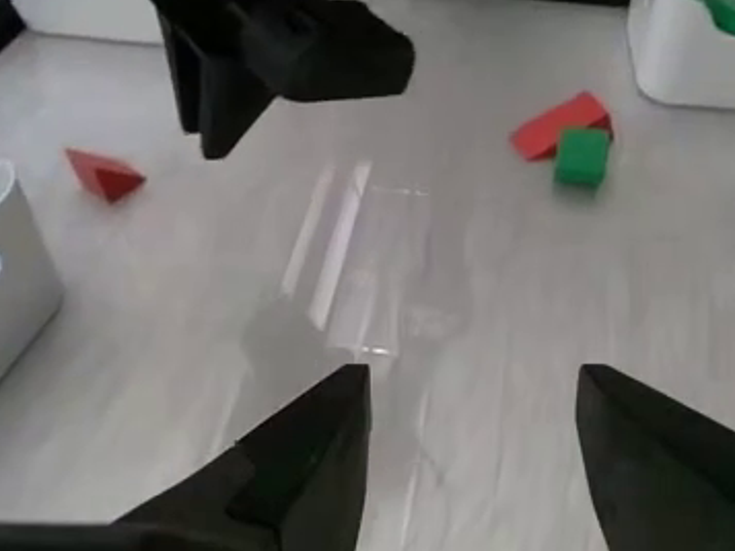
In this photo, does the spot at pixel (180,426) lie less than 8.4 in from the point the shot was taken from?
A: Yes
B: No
B
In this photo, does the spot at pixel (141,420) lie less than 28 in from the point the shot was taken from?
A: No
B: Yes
B
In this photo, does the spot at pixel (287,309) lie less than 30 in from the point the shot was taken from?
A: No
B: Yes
B
